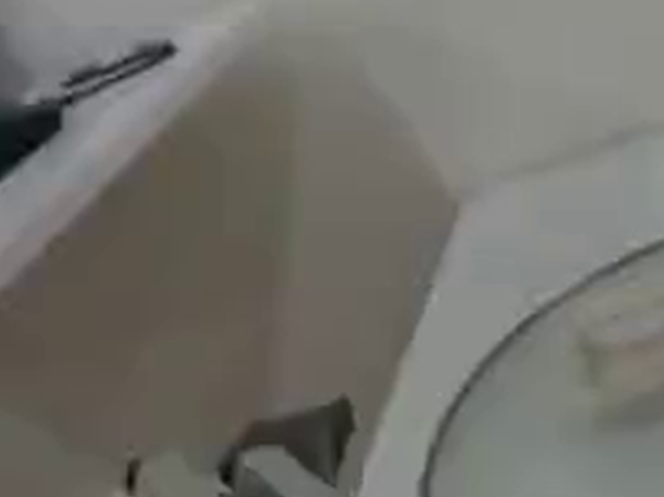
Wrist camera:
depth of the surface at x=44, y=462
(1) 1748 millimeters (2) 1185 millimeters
2
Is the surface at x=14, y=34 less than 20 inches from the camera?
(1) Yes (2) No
2
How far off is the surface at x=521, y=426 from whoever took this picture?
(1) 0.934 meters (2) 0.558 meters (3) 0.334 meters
2
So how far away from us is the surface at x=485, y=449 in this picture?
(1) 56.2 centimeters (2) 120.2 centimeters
1
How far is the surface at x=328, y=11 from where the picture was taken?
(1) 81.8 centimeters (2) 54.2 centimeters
1
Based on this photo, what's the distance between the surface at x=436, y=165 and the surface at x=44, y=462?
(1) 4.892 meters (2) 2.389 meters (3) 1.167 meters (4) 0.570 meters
4
